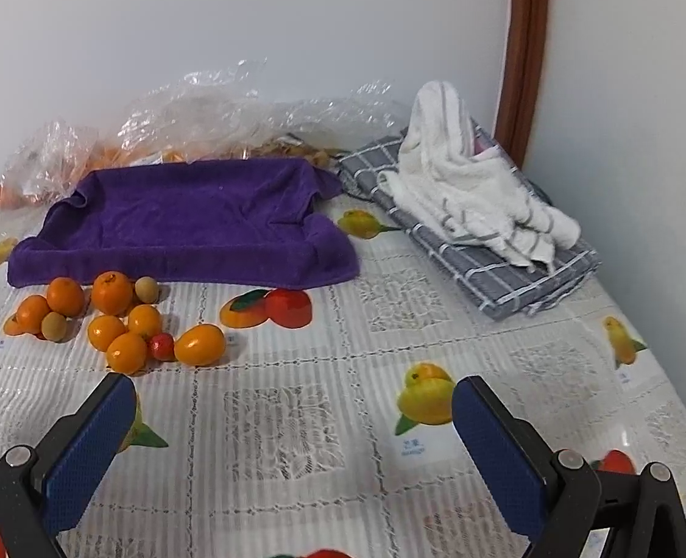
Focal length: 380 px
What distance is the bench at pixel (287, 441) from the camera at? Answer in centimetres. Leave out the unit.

24.0

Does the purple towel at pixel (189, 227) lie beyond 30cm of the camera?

yes

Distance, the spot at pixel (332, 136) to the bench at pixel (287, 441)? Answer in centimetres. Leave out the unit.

43.6

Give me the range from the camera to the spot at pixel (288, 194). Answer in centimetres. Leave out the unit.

47.2

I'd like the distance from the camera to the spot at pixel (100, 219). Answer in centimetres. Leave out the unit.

41.5

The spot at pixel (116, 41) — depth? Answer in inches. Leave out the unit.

16.8

